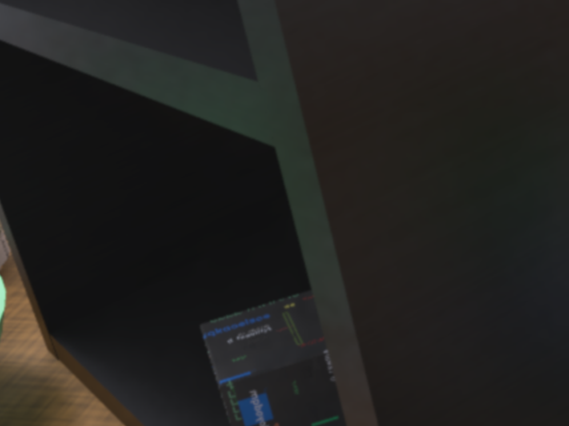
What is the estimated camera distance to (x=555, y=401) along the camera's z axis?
0.291 meters

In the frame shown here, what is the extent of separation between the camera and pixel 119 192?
1.776ft

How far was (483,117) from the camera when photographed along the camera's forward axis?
0.255 meters

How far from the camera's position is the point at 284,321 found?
425mm

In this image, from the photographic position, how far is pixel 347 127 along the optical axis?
23.7 cm

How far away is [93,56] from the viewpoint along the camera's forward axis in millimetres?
323

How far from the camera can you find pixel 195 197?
56.4 cm
